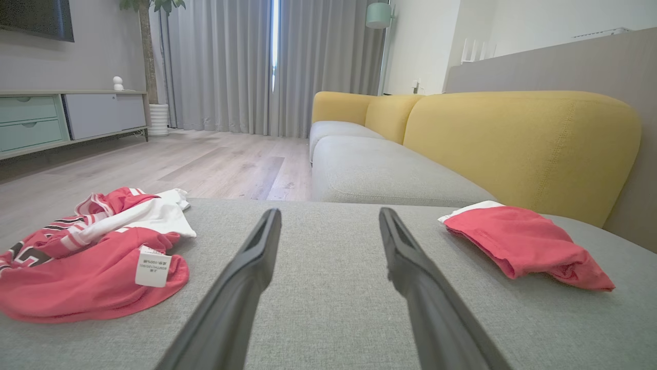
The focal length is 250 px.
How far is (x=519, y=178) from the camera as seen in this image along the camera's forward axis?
29.72 inches

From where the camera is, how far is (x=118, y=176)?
1583mm

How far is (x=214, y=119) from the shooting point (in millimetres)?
3633

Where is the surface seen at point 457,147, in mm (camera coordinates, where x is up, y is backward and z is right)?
(212, -1092, 565)

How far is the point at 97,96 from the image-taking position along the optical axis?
6.176 ft

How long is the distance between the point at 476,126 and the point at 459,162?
0.158m

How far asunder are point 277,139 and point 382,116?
5.662ft

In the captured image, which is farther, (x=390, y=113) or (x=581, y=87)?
(x=390, y=113)

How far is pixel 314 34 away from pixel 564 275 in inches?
151.44

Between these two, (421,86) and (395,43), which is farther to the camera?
(395,43)

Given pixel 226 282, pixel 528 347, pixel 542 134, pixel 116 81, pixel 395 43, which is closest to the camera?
pixel 226 282

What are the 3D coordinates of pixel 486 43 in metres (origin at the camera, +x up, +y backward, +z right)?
(1.085, -1.729, 1.122)

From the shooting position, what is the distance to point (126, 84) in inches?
103.54

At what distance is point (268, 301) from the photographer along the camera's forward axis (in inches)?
9.69

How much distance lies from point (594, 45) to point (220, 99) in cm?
377.5

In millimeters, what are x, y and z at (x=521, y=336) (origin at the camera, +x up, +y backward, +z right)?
(-135, -233, 186)

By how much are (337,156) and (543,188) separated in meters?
0.686

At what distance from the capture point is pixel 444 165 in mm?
1178

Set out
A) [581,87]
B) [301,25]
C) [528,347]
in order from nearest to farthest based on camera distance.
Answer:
[528,347]
[581,87]
[301,25]

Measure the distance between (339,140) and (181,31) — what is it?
3271 millimetres

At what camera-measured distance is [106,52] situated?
91.90 inches

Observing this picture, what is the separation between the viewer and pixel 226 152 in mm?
2444

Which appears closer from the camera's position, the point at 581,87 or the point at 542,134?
the point at 542,134
